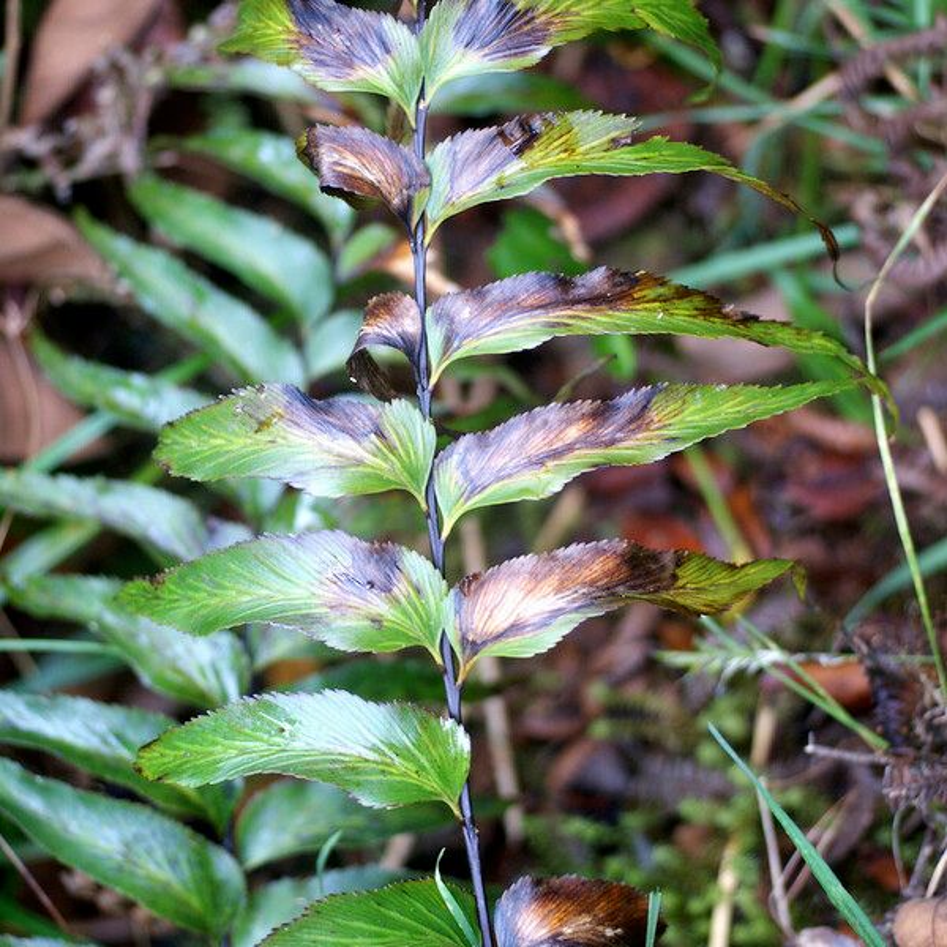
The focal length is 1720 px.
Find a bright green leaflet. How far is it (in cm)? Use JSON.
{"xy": [598, 316], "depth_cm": 31.2}
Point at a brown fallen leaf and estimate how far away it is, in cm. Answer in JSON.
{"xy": [843, 682], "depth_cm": 40.9}
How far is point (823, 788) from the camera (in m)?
0.411
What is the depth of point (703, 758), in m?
0.433
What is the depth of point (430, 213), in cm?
31.9
